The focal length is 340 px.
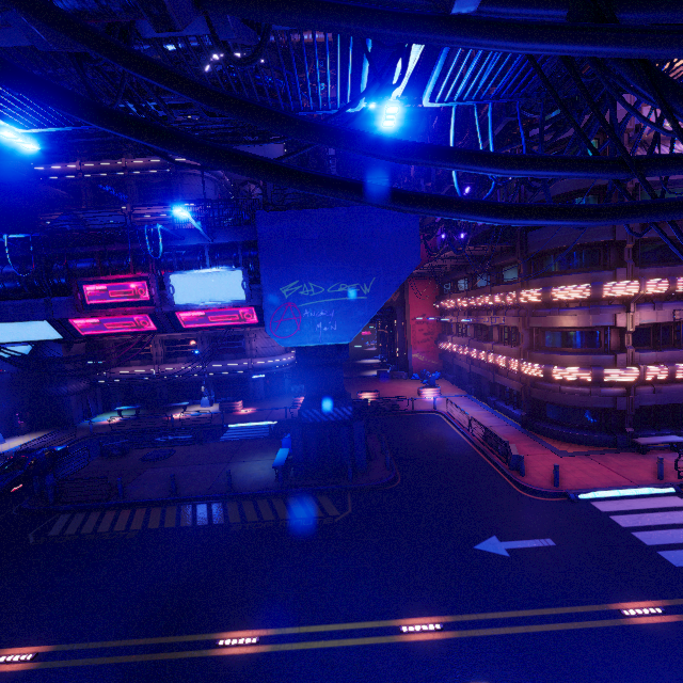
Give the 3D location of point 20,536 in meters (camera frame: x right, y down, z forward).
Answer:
(-14.31, 8.69, 15.23)

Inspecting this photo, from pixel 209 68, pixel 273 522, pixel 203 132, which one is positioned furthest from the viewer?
pixel 209 68

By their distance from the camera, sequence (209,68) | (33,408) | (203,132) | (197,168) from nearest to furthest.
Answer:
(197,168) < (203,132) < (33,408) < (209,68)

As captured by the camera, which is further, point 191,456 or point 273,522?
point 191,456

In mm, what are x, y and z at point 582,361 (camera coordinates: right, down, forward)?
(13973, 1146, 19828)

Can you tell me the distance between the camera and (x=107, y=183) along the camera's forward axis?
38000mm

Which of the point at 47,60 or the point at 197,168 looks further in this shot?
the point at 47,60

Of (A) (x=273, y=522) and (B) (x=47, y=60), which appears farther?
(B) (x=47, y=60)

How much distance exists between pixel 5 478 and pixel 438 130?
96.2 feet

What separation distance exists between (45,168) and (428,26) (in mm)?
50350

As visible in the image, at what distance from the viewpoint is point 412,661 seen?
8.67 meters

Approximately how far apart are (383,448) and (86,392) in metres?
31.1

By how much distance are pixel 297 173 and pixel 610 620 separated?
44.9 ft

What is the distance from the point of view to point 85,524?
15.8 meters

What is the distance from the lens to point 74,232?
521 inches

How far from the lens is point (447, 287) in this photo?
4034 centimetres

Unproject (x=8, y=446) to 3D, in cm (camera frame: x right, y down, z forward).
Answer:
(-2657, 837, 2720)

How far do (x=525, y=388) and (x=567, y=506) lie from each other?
9673mm

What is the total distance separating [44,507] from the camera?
679 inches

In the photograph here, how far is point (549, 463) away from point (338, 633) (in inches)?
561

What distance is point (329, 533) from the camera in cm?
1399

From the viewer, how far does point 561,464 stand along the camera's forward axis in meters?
18.0

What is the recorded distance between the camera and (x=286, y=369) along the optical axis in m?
39.6
